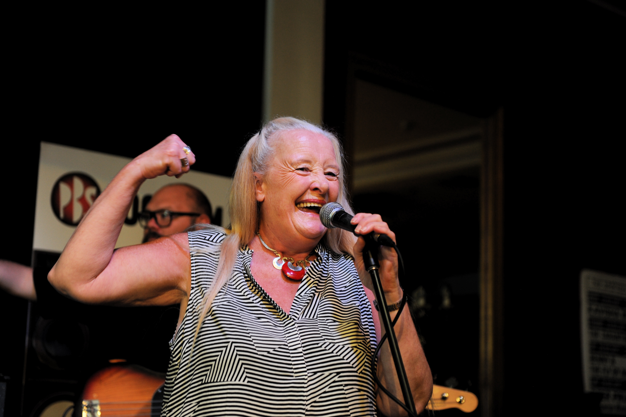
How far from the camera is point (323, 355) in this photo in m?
1.57

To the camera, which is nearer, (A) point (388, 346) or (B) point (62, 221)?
(A) point (388, 346)

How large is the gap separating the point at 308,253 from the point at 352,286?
0.53ft

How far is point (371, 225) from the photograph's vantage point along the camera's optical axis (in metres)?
1.42

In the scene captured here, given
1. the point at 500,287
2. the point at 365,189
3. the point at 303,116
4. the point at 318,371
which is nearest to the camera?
the point at 318,371

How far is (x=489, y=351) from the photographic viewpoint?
12.2 feet

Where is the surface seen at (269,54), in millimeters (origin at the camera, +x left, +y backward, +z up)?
(215, -3061, 756)

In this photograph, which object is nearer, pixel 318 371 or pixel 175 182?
pixel 318 371

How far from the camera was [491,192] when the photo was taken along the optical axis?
3.93 meters

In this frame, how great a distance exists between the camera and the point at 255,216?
1.86 meters

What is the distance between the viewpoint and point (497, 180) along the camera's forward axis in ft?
12.9

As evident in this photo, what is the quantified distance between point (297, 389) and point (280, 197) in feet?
1.74

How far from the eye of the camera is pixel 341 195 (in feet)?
6.27

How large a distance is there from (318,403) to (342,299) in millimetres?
331

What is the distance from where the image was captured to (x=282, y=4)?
10.3 feet

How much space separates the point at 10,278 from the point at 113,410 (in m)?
0.58

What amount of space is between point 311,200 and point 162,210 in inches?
40.6

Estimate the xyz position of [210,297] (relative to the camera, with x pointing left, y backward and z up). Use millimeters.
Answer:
(259, -1582, -224)

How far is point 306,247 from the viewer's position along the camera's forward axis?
1.79 metres

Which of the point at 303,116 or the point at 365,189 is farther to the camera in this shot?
the point at 365,189

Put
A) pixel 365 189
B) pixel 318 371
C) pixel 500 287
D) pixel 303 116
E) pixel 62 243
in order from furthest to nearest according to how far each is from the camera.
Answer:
pixel 365 189 → pixel 500 287 → pixel 303 116 → pixel 62 243 → pixel 318 371

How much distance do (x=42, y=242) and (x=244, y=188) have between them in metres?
0.89

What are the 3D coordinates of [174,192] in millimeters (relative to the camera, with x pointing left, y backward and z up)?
(577, -2590, 67)
